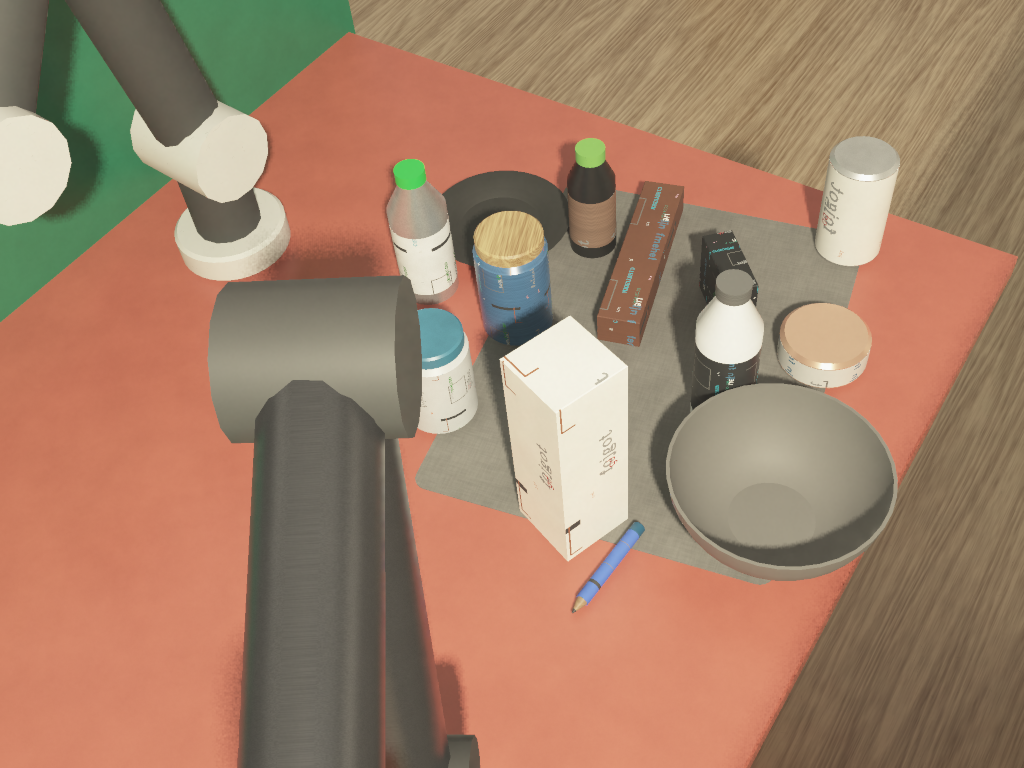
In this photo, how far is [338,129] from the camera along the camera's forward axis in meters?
1.39

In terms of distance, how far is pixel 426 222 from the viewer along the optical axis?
1.10 meters

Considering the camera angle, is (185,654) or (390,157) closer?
(185,654)

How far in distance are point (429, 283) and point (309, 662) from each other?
30.10 inches

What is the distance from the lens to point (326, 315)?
1.568 ft

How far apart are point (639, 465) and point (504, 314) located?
0.20 metres

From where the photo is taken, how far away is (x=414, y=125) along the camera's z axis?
1.38m

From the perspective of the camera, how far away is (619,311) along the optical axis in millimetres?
1109

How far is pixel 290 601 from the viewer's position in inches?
17.13

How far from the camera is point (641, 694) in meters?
0.90

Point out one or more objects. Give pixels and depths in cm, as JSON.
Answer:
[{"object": "can", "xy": [856, 200], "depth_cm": 109.8}]

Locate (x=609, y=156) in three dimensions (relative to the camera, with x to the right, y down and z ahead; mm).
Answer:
(113, -264, 1313)

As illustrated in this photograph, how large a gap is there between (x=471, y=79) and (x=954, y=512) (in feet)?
3.22

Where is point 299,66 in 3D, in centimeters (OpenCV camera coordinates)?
(-27.4, -41.0, 146.2)

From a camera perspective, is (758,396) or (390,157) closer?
(758,396)

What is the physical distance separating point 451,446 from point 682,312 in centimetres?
27.8

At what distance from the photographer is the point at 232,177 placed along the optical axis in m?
1.15

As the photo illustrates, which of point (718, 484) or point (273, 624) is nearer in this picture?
point (273, 624)
